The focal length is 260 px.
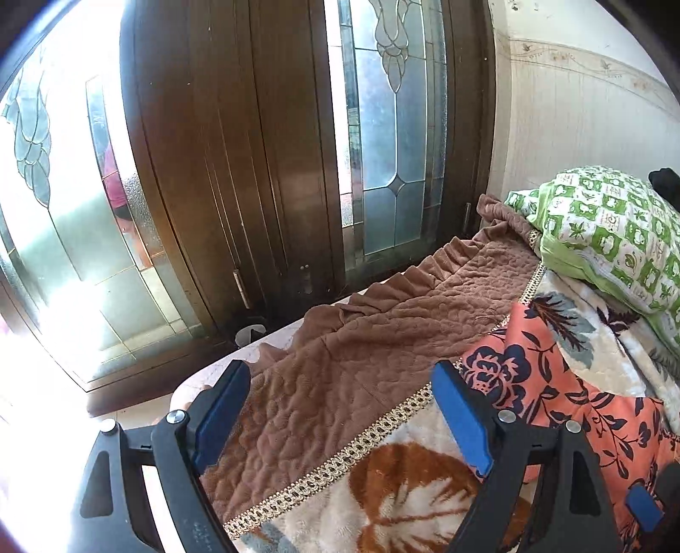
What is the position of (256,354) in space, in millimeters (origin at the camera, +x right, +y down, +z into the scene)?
(-82, 61, 246)

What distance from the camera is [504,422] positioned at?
6.1cm

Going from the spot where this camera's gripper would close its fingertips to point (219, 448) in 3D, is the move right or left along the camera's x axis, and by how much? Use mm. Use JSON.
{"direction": "left", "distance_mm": 39}

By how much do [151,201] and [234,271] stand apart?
25.2 cm

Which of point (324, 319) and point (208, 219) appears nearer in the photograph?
point (324, 319)

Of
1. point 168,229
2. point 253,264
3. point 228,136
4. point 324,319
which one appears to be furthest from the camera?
point 253,264

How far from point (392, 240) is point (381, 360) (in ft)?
1.94

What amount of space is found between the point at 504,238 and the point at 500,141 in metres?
0.62

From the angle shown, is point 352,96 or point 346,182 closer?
point 352,96

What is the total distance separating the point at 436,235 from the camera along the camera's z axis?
2.731ft

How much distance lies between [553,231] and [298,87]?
20.01 inches

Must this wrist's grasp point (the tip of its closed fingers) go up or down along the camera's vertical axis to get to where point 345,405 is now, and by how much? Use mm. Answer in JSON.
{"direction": "down", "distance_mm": 53}

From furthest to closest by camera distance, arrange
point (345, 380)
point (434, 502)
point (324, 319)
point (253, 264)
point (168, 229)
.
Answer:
point (253, 264)
point (168, 229)
point (324, 319)
point (345, 380)
point (434, 502)

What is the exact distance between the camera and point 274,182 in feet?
1.62

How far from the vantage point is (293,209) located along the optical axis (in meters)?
0.55

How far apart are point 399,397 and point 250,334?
0.53 metres

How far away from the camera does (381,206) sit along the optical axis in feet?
2.21

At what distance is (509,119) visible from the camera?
62.7cm

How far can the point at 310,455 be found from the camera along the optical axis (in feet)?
0.52

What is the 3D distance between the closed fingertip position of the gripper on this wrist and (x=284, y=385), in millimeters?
88

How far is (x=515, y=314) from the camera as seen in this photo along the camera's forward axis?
0.572ft

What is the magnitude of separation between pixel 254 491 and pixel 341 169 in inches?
23.83

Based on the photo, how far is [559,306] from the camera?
0.26m

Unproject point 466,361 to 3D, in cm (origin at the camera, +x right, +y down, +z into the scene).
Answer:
(10.3, 5.6, 18.9)

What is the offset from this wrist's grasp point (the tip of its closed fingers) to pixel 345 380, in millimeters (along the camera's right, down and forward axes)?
(6, 39, 79)

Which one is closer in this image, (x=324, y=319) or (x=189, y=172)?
(x=324, y=319)

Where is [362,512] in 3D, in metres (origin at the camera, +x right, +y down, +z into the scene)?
(0.015, 0.143, 0.124)
